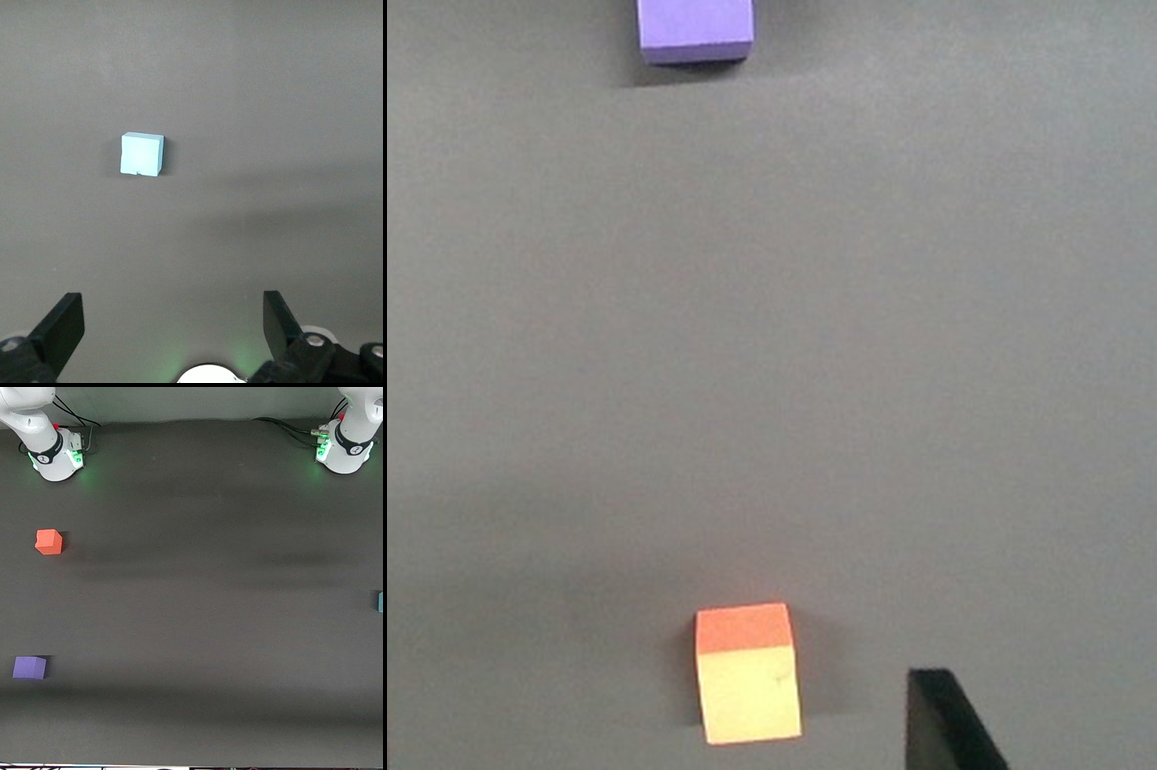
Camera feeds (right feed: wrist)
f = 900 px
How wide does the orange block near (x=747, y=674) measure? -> 6.3 cm.
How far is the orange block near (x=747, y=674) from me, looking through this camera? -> 55.2 cm.
